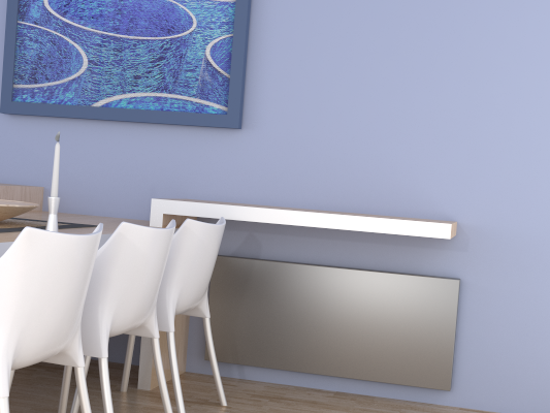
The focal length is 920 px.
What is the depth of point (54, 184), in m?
3.10
